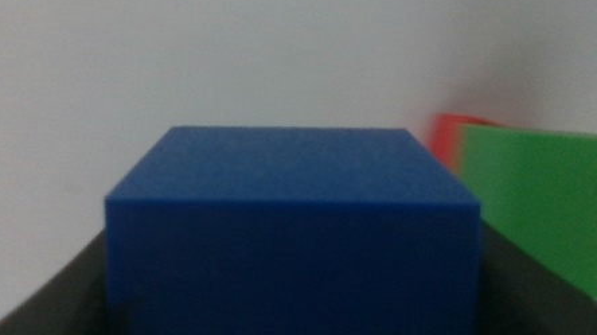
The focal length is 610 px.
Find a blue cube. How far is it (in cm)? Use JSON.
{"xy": [291, 229], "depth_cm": 8.8}
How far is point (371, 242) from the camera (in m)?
0.089
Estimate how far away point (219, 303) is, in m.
0.088
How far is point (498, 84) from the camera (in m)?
0.301
